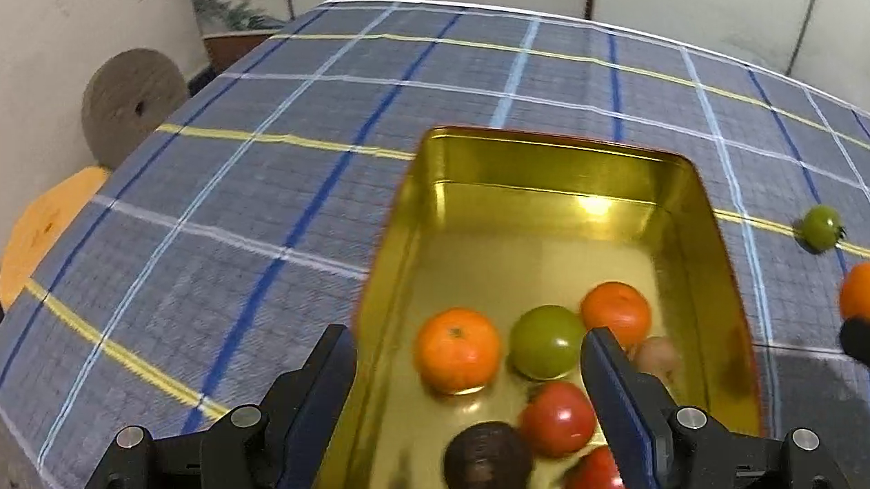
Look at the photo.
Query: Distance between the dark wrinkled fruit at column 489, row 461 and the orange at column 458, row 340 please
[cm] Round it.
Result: about 6 centimetres
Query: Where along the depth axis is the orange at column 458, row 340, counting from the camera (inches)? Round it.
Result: about 7 inches
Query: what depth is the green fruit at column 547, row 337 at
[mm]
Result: about 183 millimetres
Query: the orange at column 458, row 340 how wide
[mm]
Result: about 39 millimetres
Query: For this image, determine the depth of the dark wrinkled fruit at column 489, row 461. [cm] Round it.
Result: about 15 centimetres
